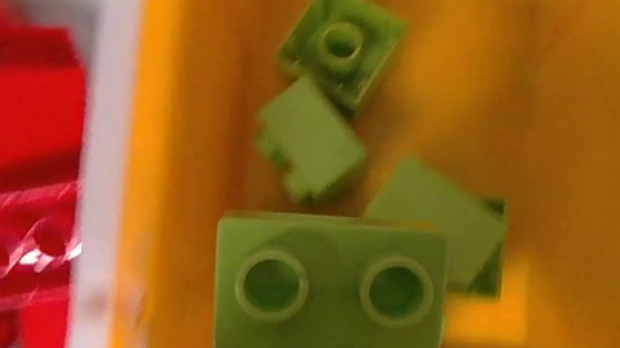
If a depth image from this camera shows near things brighter, would the light green lego seen at (306,139) appear brighter than the green brick seen at (331,304)? Answer: no
If two balls were rolled at equal speed straight from the camera, one to the light green lego seen at (306,139) and one to the green brick seen at (331,304), which object would be hit later, the light green lego seen at (306,139) or the green brick seen at (331,304)? Answer: the light green lego
